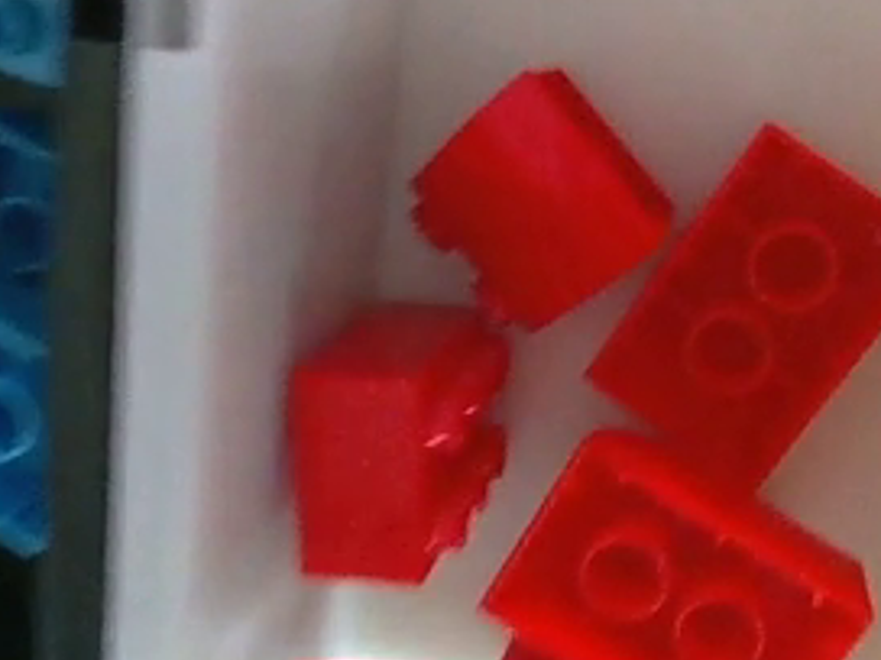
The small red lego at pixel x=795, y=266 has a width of 3.1cm.
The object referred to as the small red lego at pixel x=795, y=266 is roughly 4.7cm long.
